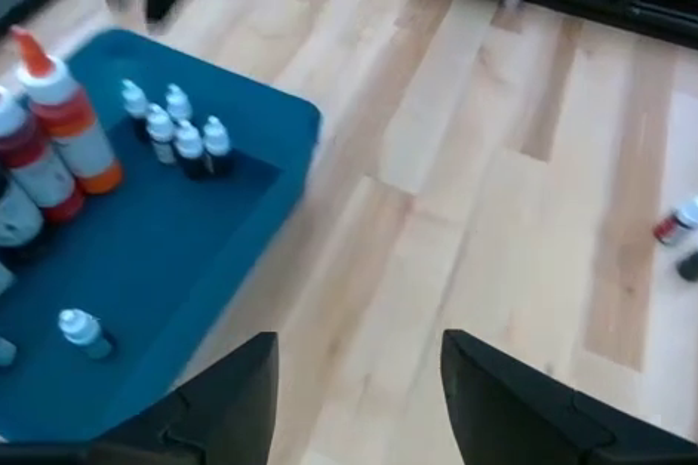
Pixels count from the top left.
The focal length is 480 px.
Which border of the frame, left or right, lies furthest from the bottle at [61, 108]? Right
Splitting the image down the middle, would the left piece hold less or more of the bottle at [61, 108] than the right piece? More
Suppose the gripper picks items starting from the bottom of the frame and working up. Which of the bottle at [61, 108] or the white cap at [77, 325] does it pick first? The white cap
